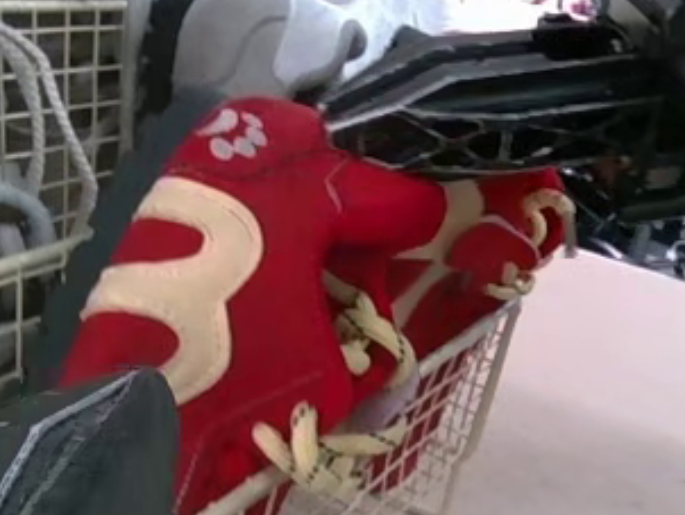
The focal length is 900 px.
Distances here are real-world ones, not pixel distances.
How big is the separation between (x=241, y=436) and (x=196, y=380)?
1.7cm

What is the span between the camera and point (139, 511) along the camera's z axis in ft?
0.270

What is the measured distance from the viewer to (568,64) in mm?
200

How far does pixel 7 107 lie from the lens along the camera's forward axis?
0.247m

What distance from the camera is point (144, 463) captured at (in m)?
0.085

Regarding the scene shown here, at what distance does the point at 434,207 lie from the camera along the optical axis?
0.210 m

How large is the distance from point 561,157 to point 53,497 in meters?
0.164

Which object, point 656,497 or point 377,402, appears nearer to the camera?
point 377,402

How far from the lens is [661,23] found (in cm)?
19.4

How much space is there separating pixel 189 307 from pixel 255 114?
46 millimetres

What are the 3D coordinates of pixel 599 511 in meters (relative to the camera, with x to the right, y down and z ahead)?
(0.116, 0.114, 0.394)

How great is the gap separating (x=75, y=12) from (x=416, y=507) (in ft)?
0.752

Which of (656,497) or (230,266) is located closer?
(230,266)

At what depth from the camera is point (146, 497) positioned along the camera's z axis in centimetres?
8.5

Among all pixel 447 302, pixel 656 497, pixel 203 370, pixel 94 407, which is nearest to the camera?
pixel 94 407

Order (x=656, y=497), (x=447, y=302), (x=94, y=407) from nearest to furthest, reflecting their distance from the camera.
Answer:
(x=94, y=407)
(x=447, y=302)
(x=656, y=497)

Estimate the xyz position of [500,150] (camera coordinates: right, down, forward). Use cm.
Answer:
(3.5, -2.4, 20.3)

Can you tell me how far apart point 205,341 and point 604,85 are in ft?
0.338

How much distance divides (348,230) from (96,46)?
13.5 centimetres

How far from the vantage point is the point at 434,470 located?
398 mm

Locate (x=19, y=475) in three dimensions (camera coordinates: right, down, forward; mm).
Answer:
(-24, 16, 68)

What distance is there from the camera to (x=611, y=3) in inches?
8.44

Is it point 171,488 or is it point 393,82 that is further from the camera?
point 393,82
